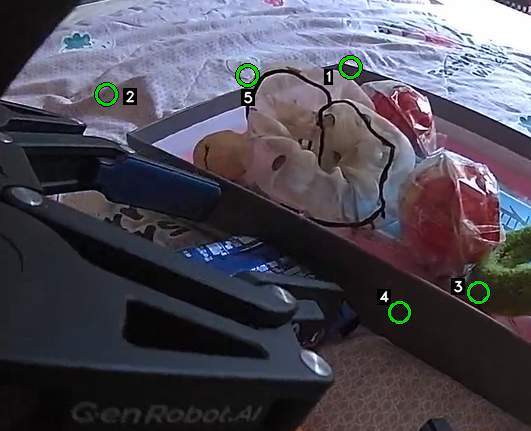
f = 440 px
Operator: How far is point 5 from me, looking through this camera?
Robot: 38.5 cm
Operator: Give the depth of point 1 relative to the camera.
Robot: 36.8 cm
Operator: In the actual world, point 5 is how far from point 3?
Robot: 29.6 cm
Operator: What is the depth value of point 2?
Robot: 34.3 cm
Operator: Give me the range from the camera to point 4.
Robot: 15.7 cm
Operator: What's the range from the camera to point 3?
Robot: 15.7 cm
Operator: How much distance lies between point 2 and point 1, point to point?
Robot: 20.8 cm
